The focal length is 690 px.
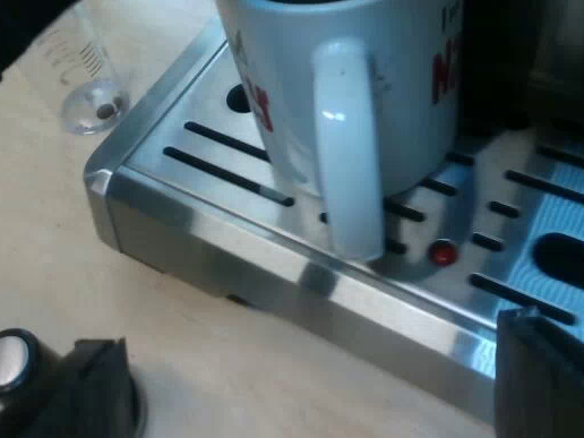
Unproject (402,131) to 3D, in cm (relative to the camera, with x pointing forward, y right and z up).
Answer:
(23.3, 3.7, 2.9)

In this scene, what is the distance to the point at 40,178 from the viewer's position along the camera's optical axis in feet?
1.223

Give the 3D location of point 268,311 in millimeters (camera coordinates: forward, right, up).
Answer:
(289, -10, -39)

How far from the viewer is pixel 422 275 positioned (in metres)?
0.242

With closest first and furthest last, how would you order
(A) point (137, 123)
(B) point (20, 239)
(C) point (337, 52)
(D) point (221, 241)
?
(C) point (337, 52)
(D) point (221, 241)
(A) point (137, 123)
(B) point (20, 239)

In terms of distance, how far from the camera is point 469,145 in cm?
26.9

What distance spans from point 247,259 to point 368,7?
111 mm

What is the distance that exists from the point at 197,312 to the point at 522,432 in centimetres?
22.5

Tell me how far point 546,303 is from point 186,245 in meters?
0.139

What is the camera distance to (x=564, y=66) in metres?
0.273

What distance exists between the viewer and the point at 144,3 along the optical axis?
0.441 meters

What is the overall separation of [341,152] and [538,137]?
0.118 m

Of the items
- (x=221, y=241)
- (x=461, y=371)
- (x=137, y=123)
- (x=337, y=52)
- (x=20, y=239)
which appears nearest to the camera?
(x=337, y=52)

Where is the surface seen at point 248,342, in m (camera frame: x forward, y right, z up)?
(0.299, -0.019, -0.053)

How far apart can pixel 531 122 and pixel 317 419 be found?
0.144 m

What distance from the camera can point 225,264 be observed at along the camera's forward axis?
0.276m

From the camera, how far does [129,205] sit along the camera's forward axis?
0.946 ft

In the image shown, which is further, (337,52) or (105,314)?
(105,314)

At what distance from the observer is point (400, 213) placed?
258 mm

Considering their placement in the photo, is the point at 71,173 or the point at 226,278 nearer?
the point at 226,278

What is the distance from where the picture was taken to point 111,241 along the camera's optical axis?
1.050 ft

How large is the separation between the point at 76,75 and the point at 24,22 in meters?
0.220

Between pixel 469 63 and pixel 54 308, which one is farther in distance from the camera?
pixel 54 308
